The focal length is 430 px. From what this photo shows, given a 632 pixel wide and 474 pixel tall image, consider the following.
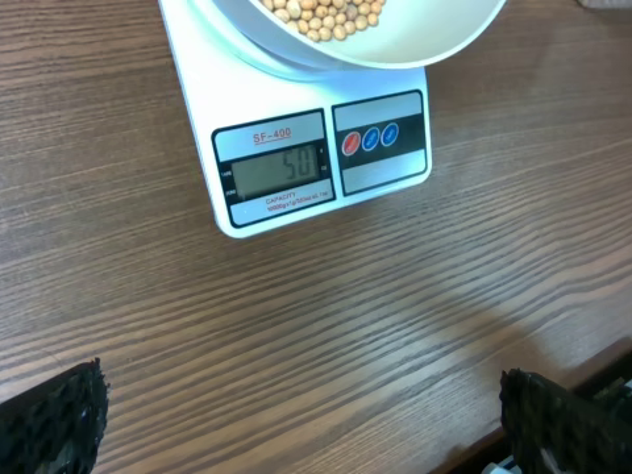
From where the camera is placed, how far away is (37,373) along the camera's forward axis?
221 mm

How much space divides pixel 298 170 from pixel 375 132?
0.189 ft

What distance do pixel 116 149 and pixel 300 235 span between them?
0.117m

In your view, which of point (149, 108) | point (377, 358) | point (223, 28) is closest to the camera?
point (223, 28)

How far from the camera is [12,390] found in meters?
0.217

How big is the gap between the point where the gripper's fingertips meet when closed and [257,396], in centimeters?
19.8

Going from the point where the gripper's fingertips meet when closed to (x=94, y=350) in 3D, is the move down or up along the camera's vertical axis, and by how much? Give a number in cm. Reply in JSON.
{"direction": "down", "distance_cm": 2.8}

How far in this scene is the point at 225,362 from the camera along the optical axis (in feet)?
0.868

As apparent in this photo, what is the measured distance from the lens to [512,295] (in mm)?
368

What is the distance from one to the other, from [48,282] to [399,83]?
0.230m

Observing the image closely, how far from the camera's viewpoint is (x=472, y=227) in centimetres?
33.7

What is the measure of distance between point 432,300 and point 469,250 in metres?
0.051

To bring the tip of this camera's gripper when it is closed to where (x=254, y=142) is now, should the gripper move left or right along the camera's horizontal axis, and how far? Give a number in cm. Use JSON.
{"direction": "left", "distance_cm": 3.2}

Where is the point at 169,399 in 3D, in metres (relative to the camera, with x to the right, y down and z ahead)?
(-0.087, 0.097, 0.253)

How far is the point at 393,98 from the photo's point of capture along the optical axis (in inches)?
10.52

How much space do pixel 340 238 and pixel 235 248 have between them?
0.236 ft

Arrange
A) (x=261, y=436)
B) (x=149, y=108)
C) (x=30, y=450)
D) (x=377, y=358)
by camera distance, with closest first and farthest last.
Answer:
(x=30, y=450), (x=149, y=108), (x=261, y=436), (x=377, y=358)

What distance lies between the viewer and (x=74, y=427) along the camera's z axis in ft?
0.272

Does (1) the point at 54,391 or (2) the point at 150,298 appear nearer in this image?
(1) the point at 54,391

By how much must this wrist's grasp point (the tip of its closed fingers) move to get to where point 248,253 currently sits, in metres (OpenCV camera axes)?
(-0.040, -0.024, 0.167)

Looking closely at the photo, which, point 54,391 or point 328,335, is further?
point 328,335

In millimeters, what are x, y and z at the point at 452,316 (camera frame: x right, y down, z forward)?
(109, 64, 341)

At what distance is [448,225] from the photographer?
0.327 meters

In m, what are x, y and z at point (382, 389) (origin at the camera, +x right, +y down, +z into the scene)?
(0.050, 0.114, 0.320)

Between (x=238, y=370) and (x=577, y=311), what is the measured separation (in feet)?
1.090

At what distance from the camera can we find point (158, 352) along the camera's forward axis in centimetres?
24.6
